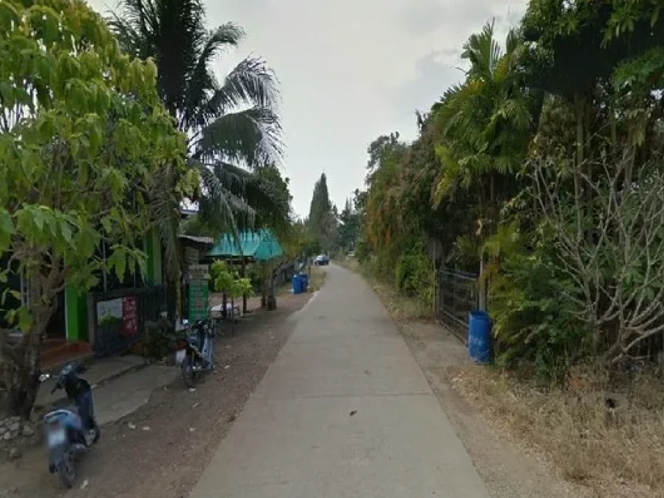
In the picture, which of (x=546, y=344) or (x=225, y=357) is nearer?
(x=546, y=344)

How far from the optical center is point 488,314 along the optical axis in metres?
6.64

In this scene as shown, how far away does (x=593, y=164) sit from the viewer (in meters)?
5.57

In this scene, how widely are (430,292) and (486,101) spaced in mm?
7064

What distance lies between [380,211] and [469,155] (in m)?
5.89

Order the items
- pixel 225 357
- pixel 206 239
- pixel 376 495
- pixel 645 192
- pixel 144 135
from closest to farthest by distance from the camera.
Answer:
pixel 376 495 < pixel 144 135 < pixel 645 192 < pixel 225 357 < pixel 206 239

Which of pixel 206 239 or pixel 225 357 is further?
pixel 206 239

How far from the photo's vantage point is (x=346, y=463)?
372 centimetres

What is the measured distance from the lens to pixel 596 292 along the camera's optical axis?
489cm

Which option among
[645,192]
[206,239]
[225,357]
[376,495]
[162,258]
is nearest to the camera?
[376,495]

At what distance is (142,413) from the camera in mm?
5211

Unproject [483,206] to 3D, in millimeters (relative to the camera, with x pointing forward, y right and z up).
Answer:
(7638, 2764, 779)

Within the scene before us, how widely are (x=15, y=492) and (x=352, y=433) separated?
2909 mm

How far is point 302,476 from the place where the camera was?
352 cm

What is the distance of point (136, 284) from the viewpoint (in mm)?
9267

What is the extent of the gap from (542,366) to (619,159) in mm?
2940

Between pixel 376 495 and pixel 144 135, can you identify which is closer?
pixel 376 495

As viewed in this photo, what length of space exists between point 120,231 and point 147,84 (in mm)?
1556

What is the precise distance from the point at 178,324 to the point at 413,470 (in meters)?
7.06

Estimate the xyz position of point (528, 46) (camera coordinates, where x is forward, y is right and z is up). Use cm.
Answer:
(568, 266, 273)

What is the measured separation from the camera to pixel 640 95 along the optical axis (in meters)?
4.95

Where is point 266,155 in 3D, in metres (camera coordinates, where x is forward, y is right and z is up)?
(8.97, -1.36, 1.95)

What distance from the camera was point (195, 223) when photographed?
1012 centimetres
